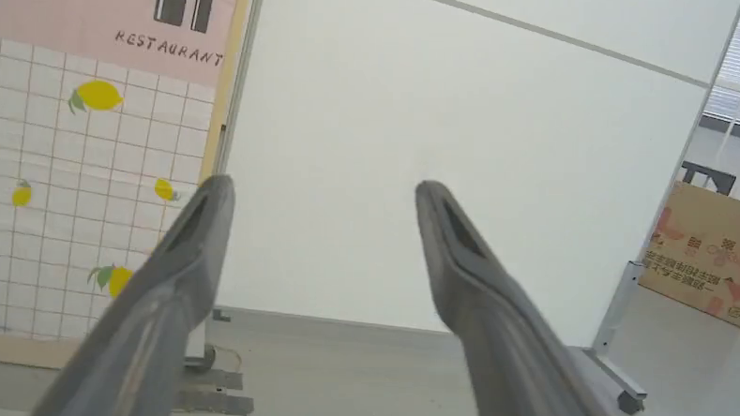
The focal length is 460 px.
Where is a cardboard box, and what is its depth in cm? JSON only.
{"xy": [717, 253], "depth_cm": 186.1}
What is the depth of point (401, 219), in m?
1.108
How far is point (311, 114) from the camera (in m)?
1.010
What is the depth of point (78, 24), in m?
0.746
